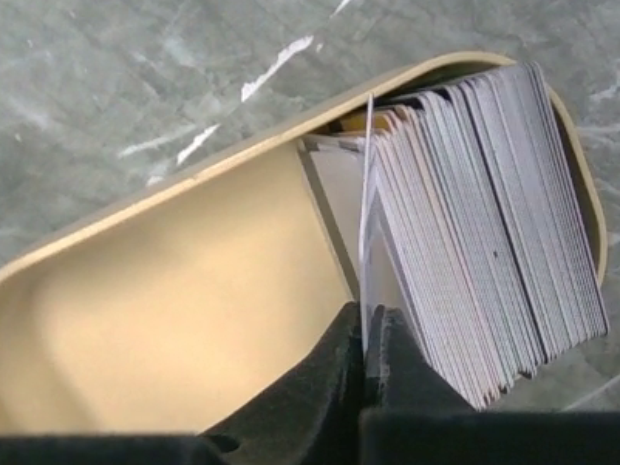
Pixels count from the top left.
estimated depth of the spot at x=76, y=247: 21.1 cm.
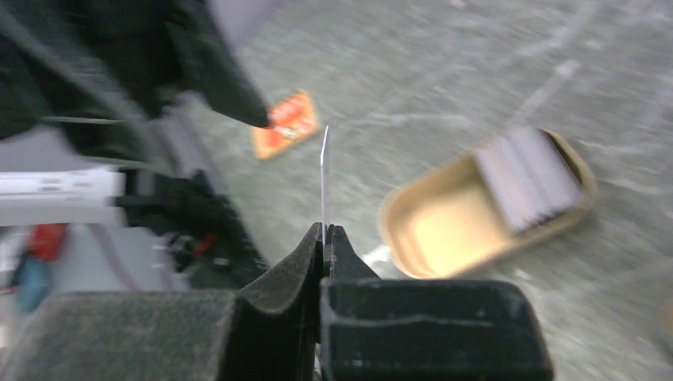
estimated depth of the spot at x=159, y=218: 43.0 cm.
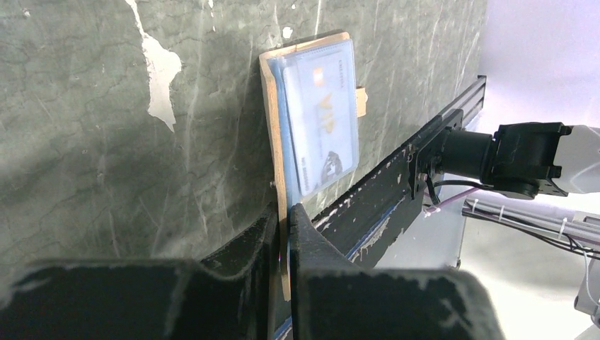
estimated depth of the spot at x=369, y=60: 25.5 cm.
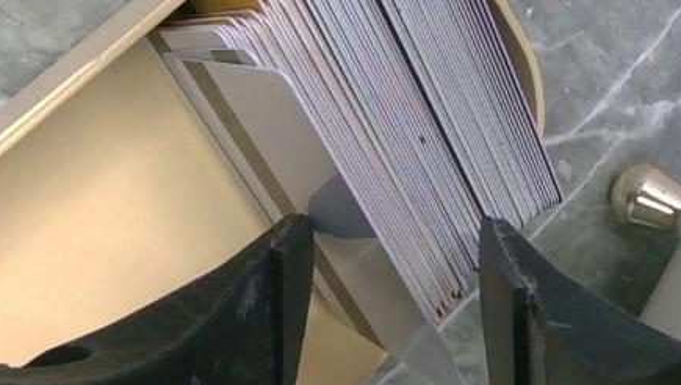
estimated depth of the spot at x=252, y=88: 13.8 cm.
